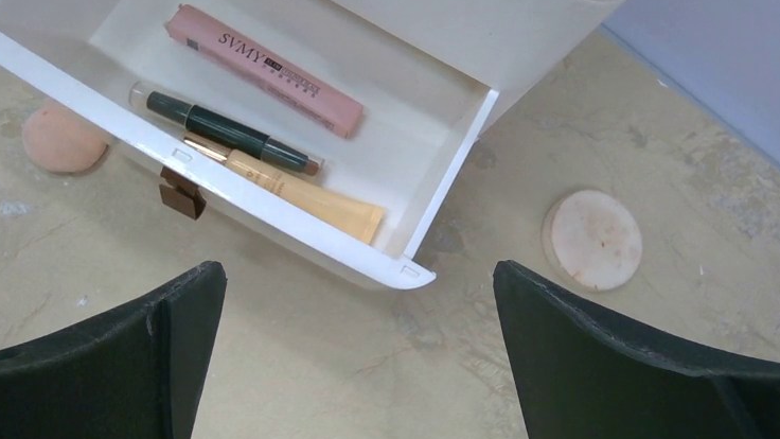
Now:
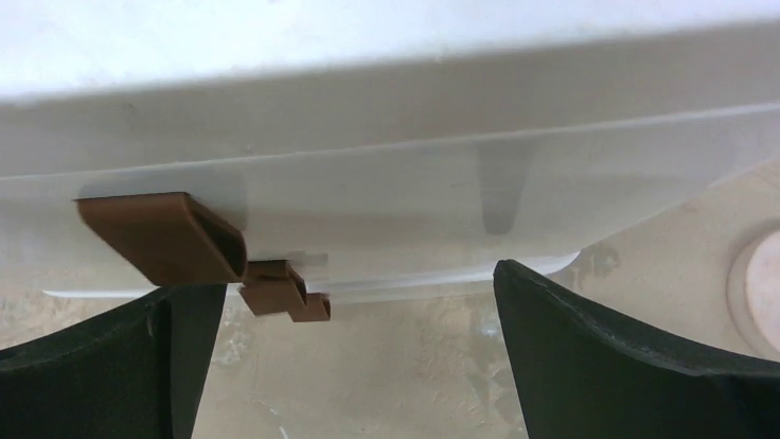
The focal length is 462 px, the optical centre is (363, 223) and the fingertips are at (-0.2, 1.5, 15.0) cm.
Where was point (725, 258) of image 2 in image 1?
[541, 211]
